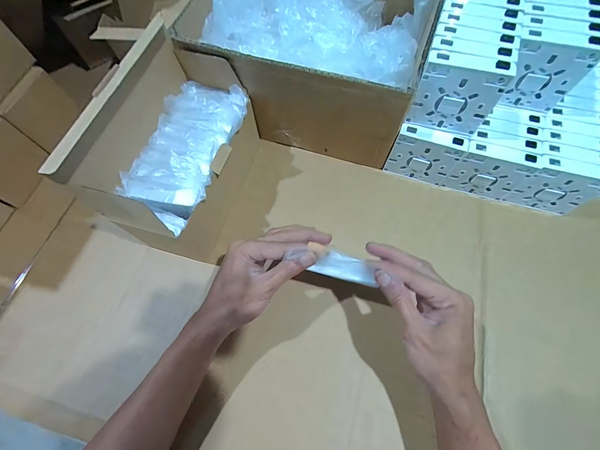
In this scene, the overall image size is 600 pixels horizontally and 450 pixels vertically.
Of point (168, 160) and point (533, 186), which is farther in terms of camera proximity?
point (533, 186)

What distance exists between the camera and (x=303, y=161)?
1.520 ft

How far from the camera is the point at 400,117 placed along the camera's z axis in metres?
0.342

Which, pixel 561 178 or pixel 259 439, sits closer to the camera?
pixel 259 439

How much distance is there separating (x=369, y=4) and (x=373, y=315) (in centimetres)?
51.0

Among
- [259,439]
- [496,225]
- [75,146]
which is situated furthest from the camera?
[496,225]

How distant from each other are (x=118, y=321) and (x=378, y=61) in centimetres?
51.3

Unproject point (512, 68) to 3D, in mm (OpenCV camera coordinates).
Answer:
(212, -156, 291)

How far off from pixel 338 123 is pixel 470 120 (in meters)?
0.160

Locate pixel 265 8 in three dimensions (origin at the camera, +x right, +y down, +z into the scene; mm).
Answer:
(-49, -312, 420)

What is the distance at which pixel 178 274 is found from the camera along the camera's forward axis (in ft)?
1.284

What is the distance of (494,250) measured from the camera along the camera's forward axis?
40.4cm

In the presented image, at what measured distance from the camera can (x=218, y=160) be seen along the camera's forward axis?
35.0cm

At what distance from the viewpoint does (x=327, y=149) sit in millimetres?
452

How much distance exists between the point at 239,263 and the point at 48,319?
0.909 ft

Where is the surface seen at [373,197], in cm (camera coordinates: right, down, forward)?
(11.1, -4.2, 44.2)

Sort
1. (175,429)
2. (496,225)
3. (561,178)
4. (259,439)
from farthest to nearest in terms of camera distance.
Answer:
(496,225) > (561,178) > (259,439) > (175,429)

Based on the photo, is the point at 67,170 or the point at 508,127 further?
the point at 508,127

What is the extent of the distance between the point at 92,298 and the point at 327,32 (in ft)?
1.541

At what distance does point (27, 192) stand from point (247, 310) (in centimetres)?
41.8

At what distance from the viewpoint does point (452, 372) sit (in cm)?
24.6

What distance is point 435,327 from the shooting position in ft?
0.849

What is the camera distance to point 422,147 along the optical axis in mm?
383
